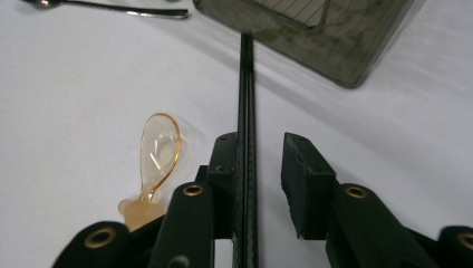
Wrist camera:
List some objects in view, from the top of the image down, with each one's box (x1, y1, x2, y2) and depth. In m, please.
- gray plastic tray: [193, 0, 415, 88], 0.134 m
- clear orange plastic spoon: [119, 113, 182, 231], 0.154 m

